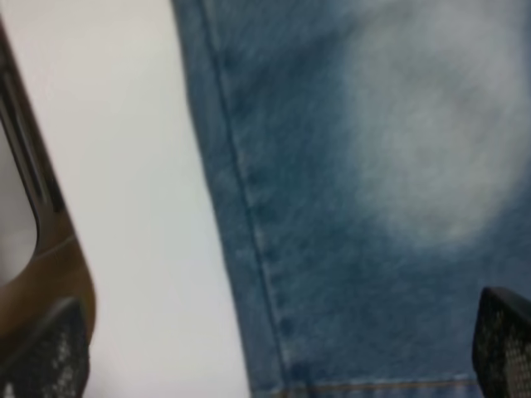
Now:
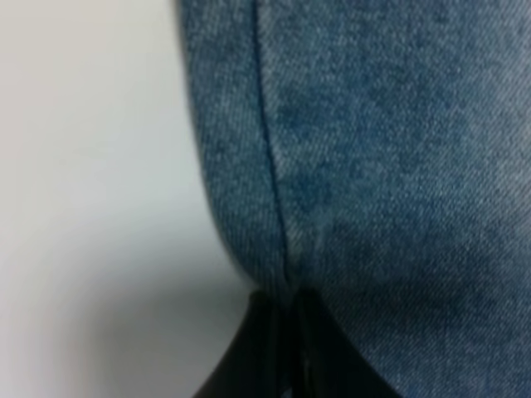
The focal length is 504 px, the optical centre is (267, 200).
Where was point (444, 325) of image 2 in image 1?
[345, 280]
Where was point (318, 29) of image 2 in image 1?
[261, 140]
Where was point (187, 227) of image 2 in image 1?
[208, 241]
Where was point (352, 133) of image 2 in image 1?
[283, 184]
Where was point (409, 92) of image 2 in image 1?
[306, 163]
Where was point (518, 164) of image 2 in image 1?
[363, 192]
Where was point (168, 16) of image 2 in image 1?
[194, 141]
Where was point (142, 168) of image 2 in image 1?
[184, 212]
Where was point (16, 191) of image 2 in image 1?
[122, 230]
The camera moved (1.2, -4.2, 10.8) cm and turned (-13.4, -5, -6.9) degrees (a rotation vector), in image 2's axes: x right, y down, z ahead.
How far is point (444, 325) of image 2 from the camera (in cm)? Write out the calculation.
Same point in image 1: (345, 280)
Lens distortion: small
Corrected for the turn = (345, 280) rotated by (13.4, 5, 6.9) degrees = (386, 173)
Disparity in y = 173 - 325 = -152 px
Pixels from centre = 173 - 200 = -27 px
Depth = (focal length * move down - pixels from centre * move ahead) / disparity = (504 * (-4.2) - (-27) * 10.8) / (-152) = (-2116.8 - (-291.6)) / (-152) = -1825.2 / (-152) = 12.0 cm
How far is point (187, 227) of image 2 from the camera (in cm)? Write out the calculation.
Same point in image 1: (208, 241)
Lens distortion: small
Corrected for the turn = (208, 241) rotated by (13.4, 5, 6.9) degrees = (255, 118)
Disparity in y = 118 - 227 = -109 px
Pixels from centre = 118 - 200 = -82 px
Depth = (focal length * move down - pixels from centre * move ahead) / disparity = (504 * (-4.2) - (-82) * 10.8) / (-109) = (-2116.8 - (-885.6)) / (-109) = -1231.2 / (-109) = 11.3 cm
